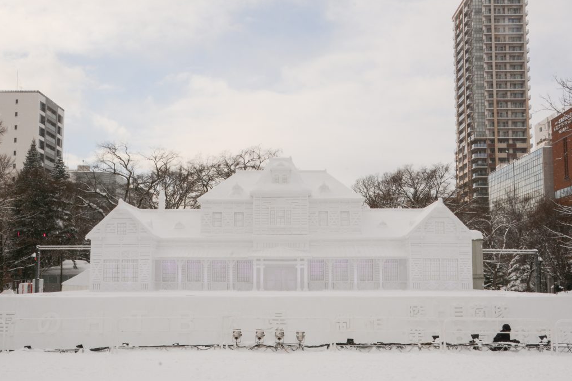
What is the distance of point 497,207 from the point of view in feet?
227

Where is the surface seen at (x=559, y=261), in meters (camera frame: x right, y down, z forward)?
(22.94, 5.95, 48.54)

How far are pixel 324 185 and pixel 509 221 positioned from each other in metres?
29.4

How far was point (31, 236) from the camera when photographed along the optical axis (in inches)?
2066

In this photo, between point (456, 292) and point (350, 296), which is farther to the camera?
point (456, 292)

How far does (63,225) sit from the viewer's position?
54688 millimetres

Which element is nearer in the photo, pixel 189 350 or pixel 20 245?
pixel 189 350

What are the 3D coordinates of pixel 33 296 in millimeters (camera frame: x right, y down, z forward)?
(-10019, 4213, 22721)

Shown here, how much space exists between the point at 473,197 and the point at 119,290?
46.7 metres

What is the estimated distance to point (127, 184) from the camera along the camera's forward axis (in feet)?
185

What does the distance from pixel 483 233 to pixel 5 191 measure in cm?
4548

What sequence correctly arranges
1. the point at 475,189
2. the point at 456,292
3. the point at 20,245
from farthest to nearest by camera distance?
the point at 475,189
the point at 20,245
the point at 456,292

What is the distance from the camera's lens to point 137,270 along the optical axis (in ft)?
119

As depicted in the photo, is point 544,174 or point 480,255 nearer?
point 480,255

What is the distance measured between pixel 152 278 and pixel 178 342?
1547 centimetres

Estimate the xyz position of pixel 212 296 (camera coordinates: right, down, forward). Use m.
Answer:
(-2.85, 4.14, 22.39)

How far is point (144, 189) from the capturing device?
58256mm

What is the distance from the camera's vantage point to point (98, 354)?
59.5 ft

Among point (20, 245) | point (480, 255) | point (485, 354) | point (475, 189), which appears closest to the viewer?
point (485, 354)

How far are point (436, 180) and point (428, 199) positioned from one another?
233 cm

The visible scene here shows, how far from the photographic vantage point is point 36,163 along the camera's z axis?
216 ft

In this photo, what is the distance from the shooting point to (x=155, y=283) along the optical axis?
36.8 m

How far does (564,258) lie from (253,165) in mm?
30744
